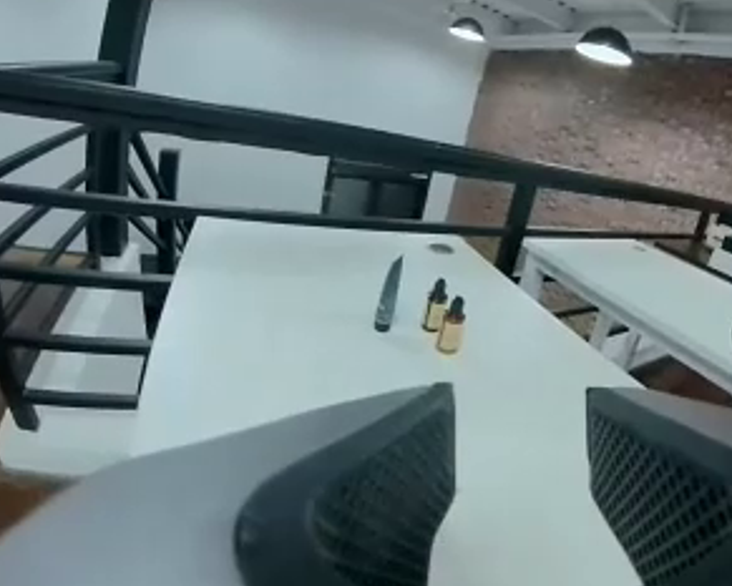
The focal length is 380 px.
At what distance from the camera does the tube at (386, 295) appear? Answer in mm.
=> 543
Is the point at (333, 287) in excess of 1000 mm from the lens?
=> No.
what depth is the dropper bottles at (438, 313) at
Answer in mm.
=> 566
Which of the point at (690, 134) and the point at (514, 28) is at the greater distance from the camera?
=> point at (514, 28)
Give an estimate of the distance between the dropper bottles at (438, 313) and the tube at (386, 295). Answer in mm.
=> 85
